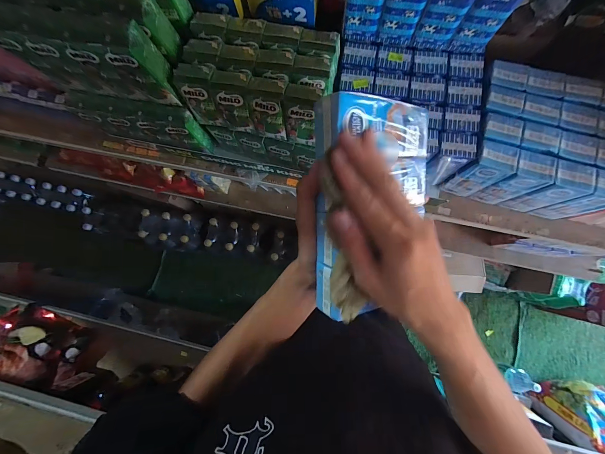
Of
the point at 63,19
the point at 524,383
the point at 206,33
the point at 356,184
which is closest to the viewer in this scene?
the point at 356,184

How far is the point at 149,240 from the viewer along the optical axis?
1.227m

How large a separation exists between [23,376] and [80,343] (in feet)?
0.472

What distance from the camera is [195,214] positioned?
1201 mm

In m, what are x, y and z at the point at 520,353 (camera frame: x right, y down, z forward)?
(1.121, 0.651, 1.389)

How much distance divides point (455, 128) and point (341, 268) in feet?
0.975

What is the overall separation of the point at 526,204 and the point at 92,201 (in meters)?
1.660

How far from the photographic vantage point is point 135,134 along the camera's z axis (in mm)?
457

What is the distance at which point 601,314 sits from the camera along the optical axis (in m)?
1.127

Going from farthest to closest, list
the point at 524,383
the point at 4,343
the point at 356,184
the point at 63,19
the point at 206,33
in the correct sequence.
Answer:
the point at 524,383
the point at 4,343
the point at 206,33
the point at 63,19
the point at 356,184

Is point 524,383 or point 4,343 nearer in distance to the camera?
point 4,343

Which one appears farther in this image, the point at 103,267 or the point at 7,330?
the point at 103,267

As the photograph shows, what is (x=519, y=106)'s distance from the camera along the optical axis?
1.247 feet

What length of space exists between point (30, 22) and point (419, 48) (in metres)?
0.475

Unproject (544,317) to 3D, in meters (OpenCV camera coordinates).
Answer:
(1.262, 0.474, 1.410)

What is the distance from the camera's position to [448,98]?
1.276 feet

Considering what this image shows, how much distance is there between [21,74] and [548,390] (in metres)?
2.136

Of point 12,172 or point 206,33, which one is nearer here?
point 206,33

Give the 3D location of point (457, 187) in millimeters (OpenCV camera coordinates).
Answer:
(262, -66, 458)

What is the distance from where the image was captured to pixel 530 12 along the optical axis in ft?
1.263

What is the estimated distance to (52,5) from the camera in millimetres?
288

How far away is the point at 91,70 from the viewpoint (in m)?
0.334

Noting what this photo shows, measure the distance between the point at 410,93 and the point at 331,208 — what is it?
0.933 ft
